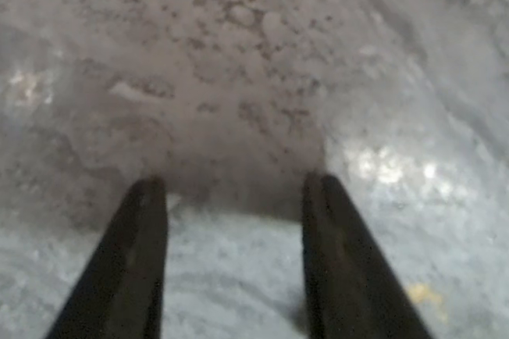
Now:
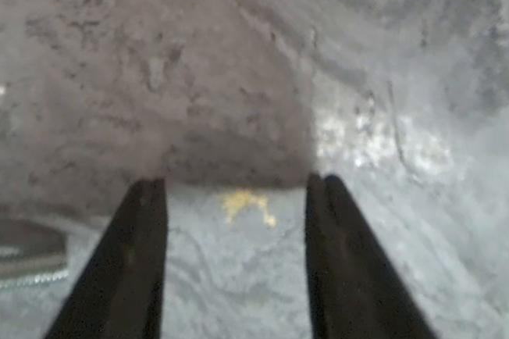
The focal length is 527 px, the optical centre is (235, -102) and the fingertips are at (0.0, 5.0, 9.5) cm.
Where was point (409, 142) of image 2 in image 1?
out of view
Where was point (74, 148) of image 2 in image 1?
[265, 228]
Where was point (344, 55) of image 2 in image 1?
out of view
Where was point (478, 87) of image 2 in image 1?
out of view
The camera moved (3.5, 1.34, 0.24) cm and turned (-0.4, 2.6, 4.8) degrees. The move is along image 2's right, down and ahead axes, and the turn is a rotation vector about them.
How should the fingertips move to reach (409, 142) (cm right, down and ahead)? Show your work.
Same point in image 1: out of view, so can't triangulate
Depth ≈ 10.1 cm
Right of the camera ≈ 3.3 cm
Down from the camera ≈ 4.4 cm
Offset = (right, down, depth) - fingertips = (3.3, 4.4, 10.1) - (0.0, 5.0, 9.5) = (3.3, -0.6, 0.6) cm
Between the fingers? maybe
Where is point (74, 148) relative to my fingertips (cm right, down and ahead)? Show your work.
Same point in image 1: (265, 228)
Lens distortion: small
Without the rotation = (265, 228) rotated by (0.4, -2.6, -4.8) degrees = (268, 219)
Disparity in x = 268 - 74 = 194 px
Pixels from centre = 268 - 235 = 33 px
Depth = (focal length * move right - pixels from centre * move ahead) / disparity = (527 * 3.5 - 33 * 0.24) / 194 = (1844.5 - 7.92) / 194 = 1836.58 / 194 = 9.5 cm
Right of the camera ≈ -2.9 cm
Down from the camera ≈ 4.2 cm
Offset = (right, down, depth) - fingertips = (-2.9, 4.2, 9.5) - (0.0, 5.0, 9.5) = (-2.9, -0.8, 0.0) cm
Between the fingers? maybe
